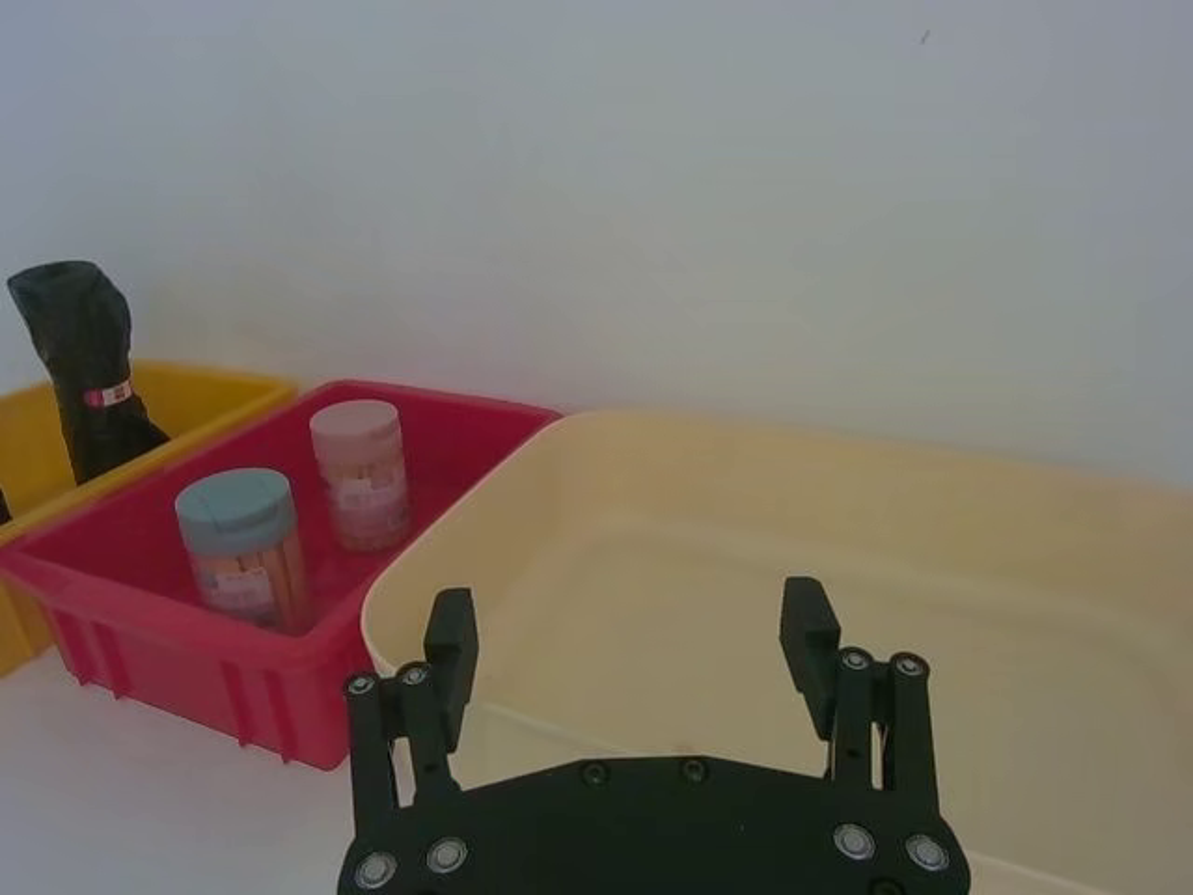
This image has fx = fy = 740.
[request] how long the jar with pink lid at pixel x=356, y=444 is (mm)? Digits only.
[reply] 87
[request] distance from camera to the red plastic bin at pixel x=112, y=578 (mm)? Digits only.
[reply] 362
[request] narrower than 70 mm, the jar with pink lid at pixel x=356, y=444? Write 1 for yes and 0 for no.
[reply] 1
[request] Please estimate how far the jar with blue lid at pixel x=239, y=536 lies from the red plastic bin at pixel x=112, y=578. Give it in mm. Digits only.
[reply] 95
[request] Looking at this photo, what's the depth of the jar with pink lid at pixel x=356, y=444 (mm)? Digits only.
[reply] 403
